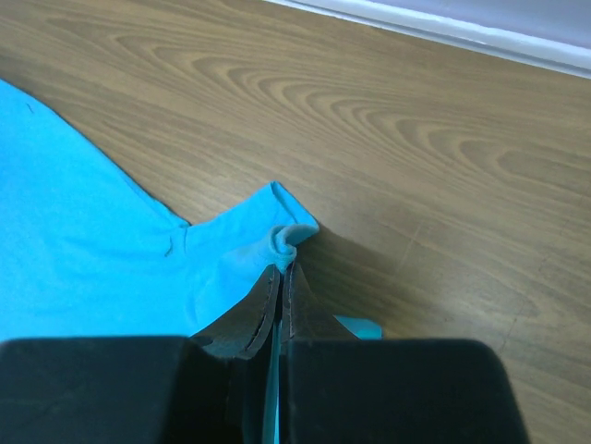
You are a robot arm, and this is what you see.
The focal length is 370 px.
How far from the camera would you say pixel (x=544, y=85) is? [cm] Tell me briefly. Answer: From where the picture was taken, pixel (x=544, y=85) is about 21.3 centimetres away.
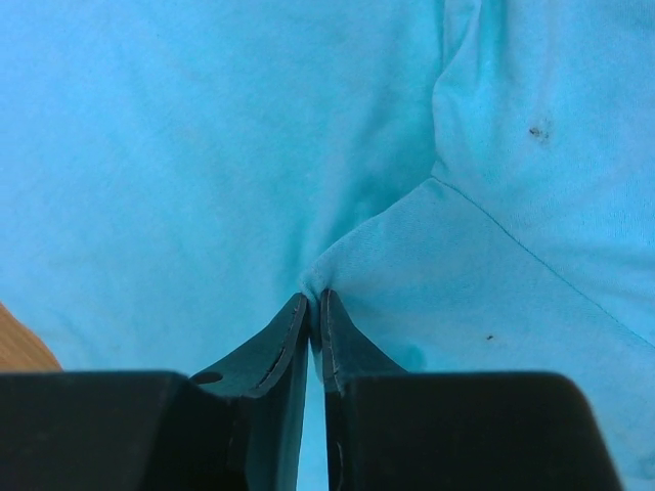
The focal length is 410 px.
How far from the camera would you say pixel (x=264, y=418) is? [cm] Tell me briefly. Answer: From where the picture was taken, pixel (x=264, y=418) is about 4.6 centimetres away.
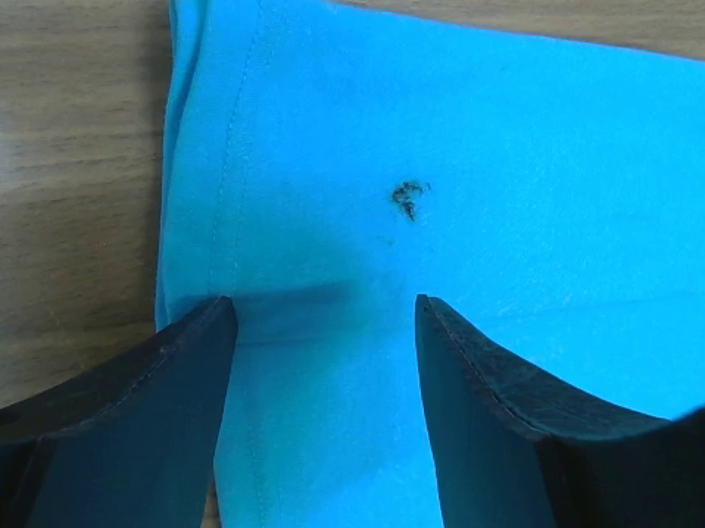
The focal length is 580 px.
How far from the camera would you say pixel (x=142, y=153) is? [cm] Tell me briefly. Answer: From where the picture was taken, pixel (x=142, y=153) is about 13.8 centimetres away.
